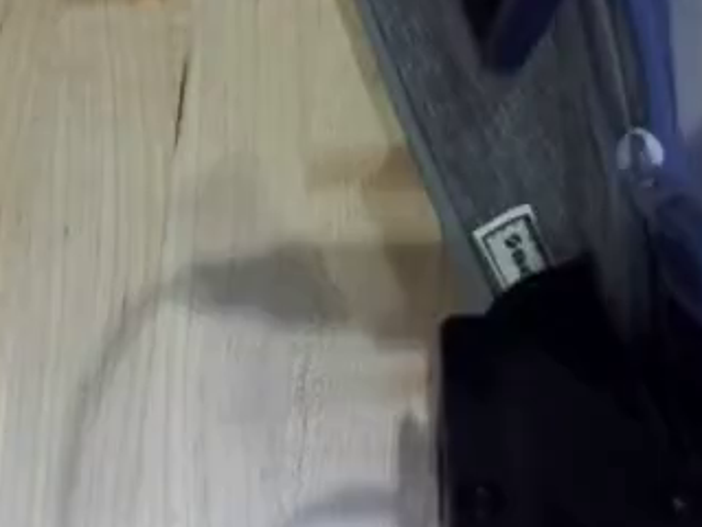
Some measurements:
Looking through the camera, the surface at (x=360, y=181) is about 267 mm away.
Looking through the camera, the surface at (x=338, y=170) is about 269 mm away.
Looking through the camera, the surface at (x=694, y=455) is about 129 mm away.
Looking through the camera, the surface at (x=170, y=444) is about 264 mm away.
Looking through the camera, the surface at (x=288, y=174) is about 271 mm away.
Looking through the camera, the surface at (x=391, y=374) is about 258 mm away.
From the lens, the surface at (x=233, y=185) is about 273 mm away.
